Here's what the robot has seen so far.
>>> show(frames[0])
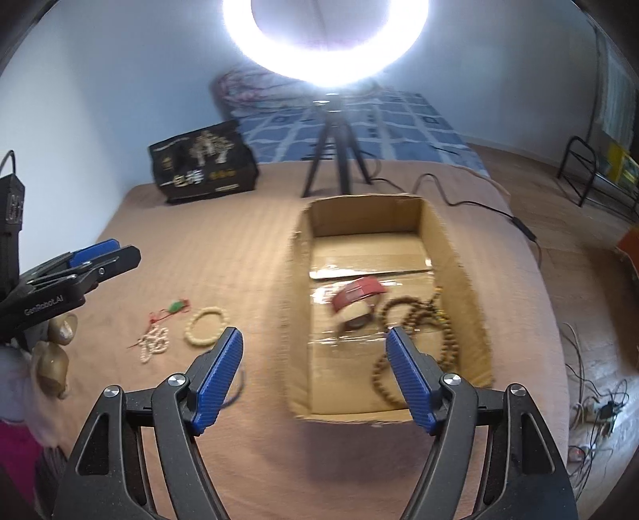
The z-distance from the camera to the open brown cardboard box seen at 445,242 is 26 cm.
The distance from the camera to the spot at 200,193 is 48 cm.
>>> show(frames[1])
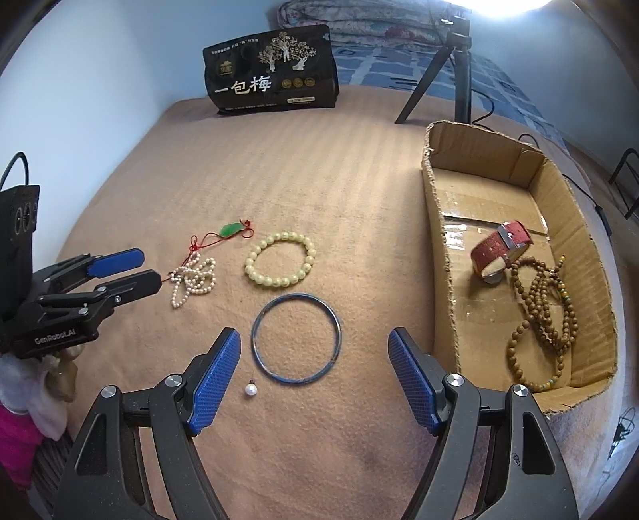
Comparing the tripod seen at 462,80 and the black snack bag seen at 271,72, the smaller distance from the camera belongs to the tripod.
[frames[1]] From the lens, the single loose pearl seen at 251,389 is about 16 cm away.
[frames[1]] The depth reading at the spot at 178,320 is 20 cm.
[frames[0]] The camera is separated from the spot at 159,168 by 44 cm.
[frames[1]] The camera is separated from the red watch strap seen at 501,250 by 13 cm.
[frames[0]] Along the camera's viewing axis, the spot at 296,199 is 44 cm out.
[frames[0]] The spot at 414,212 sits 32 cm from the camera.
